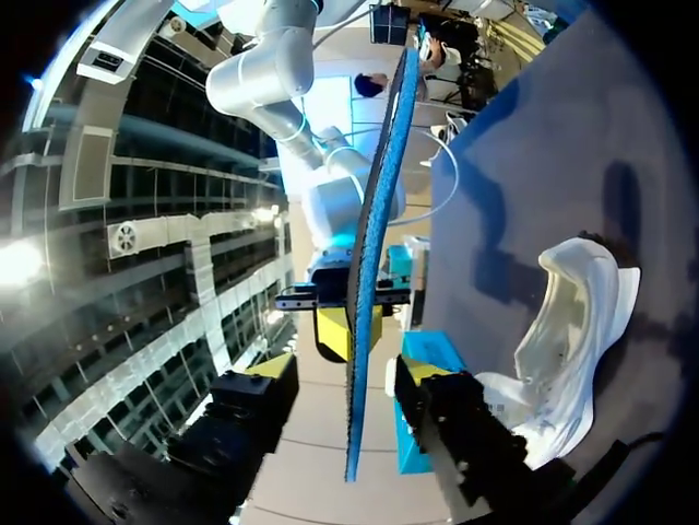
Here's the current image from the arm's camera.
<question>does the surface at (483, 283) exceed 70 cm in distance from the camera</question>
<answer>nope</answer>
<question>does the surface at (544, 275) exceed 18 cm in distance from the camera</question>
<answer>yep</answer>
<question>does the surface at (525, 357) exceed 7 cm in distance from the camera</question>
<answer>yep</answer>
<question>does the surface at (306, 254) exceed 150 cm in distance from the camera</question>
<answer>yep</answer>
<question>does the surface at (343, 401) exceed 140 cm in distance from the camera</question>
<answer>yep</answer>
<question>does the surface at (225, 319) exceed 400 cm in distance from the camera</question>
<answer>yep</answer>
